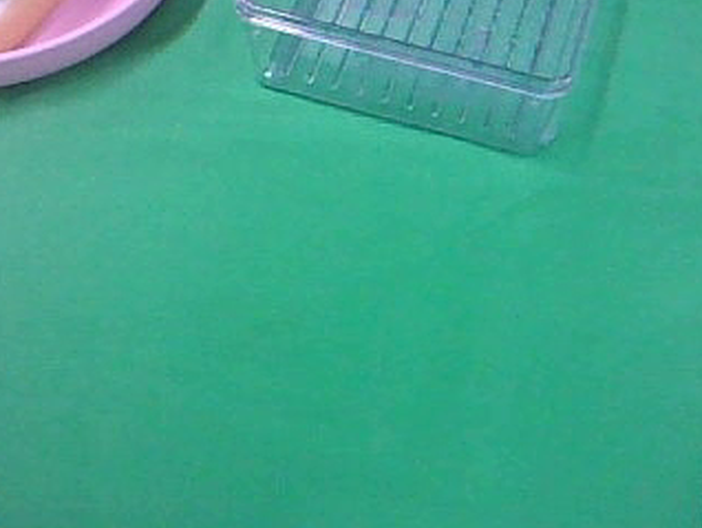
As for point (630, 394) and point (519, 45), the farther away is point (519, 45).
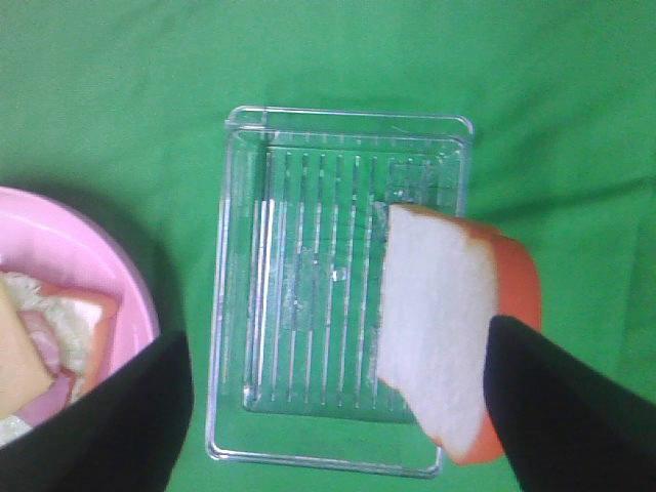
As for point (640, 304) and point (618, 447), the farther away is point (640, 304).
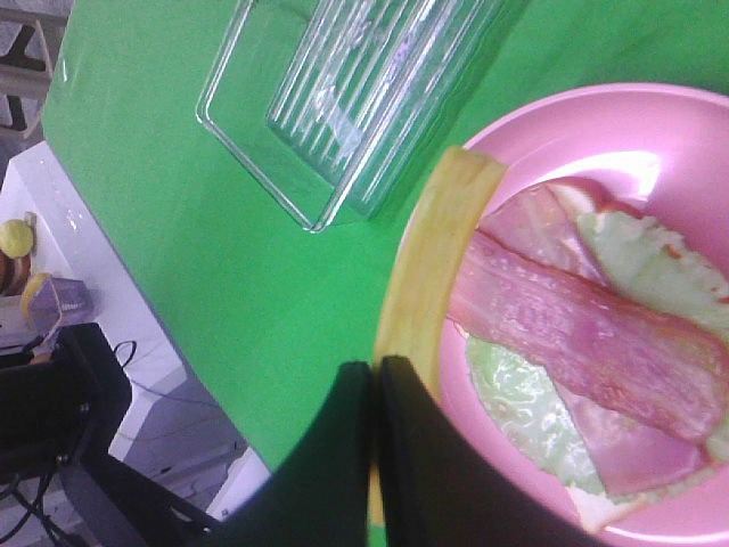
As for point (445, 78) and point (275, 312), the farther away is point (275, 312).
